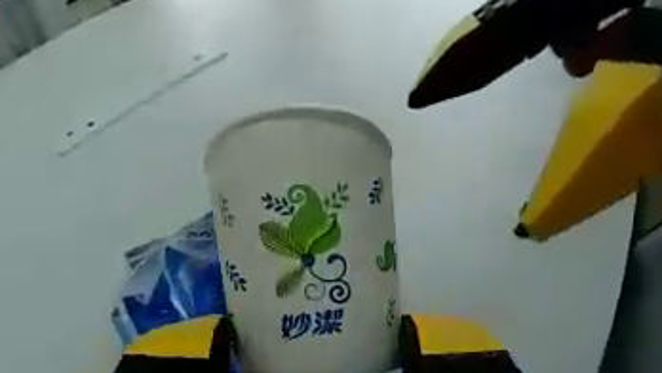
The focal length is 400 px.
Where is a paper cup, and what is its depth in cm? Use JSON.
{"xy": [297, 176], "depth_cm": 11.0}
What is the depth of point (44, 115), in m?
0.53
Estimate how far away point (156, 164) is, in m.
0.40
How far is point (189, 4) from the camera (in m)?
0.87
